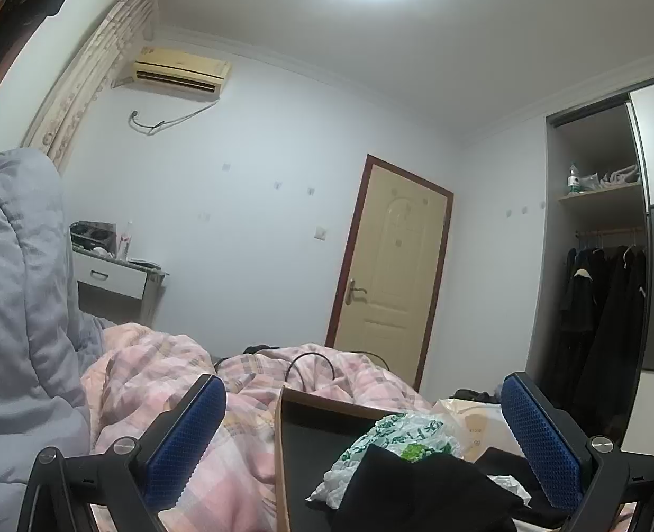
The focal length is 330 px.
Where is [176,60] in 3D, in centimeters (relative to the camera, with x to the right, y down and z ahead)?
(-116.5, -153.3, 189.4)

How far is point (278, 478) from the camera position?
0.184 m

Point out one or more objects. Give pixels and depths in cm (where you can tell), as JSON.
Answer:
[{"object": "cable", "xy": [303, 354]}, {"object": "black cloth", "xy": [423, 502], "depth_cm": 15.0}]

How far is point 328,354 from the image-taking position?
0.692m

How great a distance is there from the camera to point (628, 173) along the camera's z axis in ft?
3.183

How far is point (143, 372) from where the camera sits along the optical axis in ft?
1.388

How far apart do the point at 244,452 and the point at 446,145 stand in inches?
127.42

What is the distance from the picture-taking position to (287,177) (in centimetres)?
235.4

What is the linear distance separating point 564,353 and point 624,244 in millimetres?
631

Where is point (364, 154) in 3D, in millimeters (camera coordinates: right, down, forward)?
(299, -928, 2582)

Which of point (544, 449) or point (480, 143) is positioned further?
point (480, 143)

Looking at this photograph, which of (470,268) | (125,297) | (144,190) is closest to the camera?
(125,297)

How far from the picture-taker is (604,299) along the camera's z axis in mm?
997

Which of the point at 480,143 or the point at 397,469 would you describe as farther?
the point at 480,143

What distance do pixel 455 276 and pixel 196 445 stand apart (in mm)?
2746

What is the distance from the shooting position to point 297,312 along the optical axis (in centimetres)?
231.7

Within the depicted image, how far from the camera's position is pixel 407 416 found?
27.2cm

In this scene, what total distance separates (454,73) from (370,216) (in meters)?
1.372
